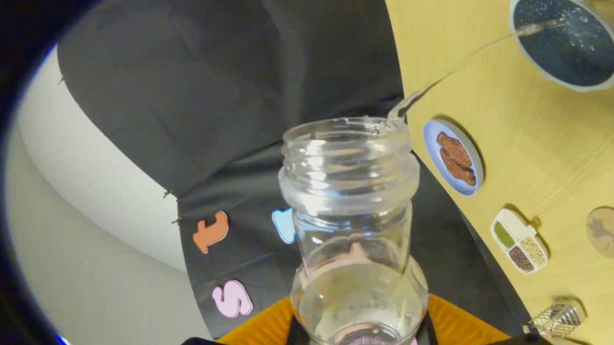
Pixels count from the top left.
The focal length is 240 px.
### Which is the more distant of point 388,58 and point 159,197?
point 159,197

### When you look at this picture and think about how far things are from the camera, which would you say is nearer, point 430,62 or point 300,101?
point 430,62

### In this picture, how far from the camera is point 538,212? (Unit: mm) Leave out the unit.
244

### Camera distance of point 226,315? (Unit: mm) Leave out the unit.
927

### How far would I have to move to get from point 430,62 to point 538,212 in a straight line? (Unit: mm) Leave out the unit.
385

